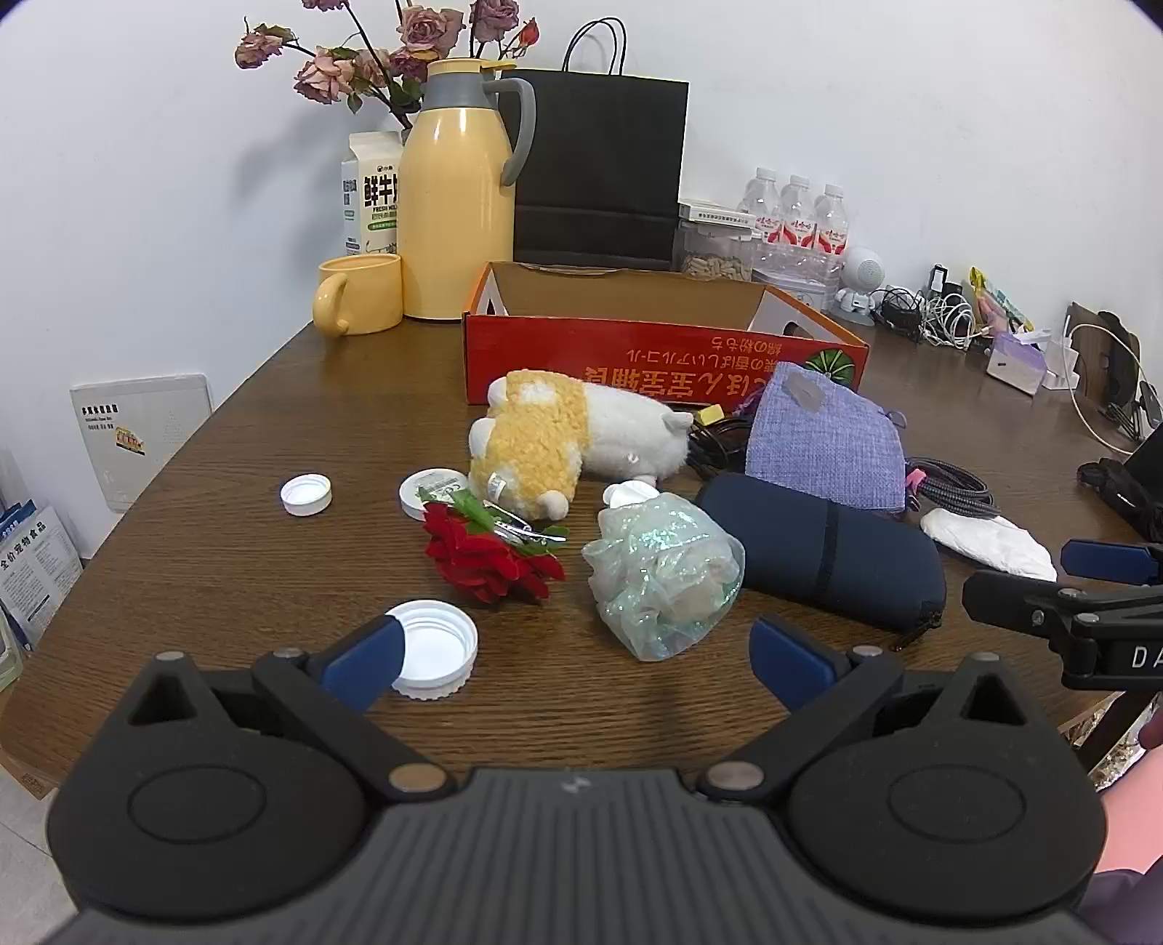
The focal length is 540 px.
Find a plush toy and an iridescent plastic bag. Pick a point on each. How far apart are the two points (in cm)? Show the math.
Plush toy: pixel (568, 435), depth ≈ 27.9 cm
Iridescent plastic bag: pixel (666, 571), depth ≈ 19.4 cm
Offset across the image ≈ 6.8 cm
Depth offset = 27.9 − 19.4 = 8.5 cm
Straight-line distance = √(offset across the image² + depth offset²) = √(6.8² + 8.5²) = 10.9 cm
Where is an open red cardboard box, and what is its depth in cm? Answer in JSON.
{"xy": [654, 357], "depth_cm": 39.0}
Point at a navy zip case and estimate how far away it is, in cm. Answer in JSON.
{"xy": [821, 548], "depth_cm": 23.9}
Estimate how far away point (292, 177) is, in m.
0.680
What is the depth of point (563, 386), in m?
0.302
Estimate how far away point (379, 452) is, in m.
0.339
